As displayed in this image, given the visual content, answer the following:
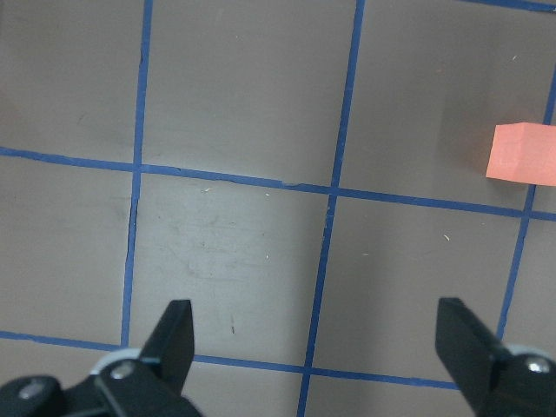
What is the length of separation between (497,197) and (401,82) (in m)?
0.184

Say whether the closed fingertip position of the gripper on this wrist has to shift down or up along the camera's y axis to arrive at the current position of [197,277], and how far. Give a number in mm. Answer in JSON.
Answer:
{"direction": "down", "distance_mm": 51}

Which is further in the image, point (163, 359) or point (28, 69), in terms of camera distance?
point (28, 69)

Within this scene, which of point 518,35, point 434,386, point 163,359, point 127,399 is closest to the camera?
point 127,399

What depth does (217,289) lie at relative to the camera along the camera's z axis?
0.517 m

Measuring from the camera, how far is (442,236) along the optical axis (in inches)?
19.95

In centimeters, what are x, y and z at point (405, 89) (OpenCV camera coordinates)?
(14.2, -13.9, 47.9)

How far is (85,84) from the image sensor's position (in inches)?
18.79

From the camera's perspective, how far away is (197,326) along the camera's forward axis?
0.524 meters

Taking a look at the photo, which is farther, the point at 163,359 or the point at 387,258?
the point at 387,258

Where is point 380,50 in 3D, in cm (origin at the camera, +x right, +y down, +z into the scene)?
(11.0, -18.2, 47.2)

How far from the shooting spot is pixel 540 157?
0.432 metres

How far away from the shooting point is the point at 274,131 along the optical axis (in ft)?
1.595

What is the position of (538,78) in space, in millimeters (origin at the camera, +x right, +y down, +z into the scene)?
(299, -152, 477)

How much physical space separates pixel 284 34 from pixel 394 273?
319mm

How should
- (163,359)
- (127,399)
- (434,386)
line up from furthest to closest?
(434,386), (163,359), (127,399)

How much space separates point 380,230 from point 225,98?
248 millimetres

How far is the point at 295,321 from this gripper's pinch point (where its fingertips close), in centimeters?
38.0

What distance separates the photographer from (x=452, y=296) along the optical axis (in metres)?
0.519

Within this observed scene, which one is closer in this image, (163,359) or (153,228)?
(163,359)

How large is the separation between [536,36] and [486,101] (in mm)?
91

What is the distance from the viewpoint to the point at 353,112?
483mm

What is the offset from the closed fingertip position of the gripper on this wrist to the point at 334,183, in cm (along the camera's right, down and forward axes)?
(4.8, -6.7, 33.7)

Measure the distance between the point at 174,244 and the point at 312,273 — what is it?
0.580 feet

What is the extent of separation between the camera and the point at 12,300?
51.8 centimetres

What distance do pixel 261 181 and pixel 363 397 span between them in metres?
0.318

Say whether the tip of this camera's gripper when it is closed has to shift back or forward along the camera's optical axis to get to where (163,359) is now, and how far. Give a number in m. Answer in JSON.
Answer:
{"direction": "back", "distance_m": 0.048}
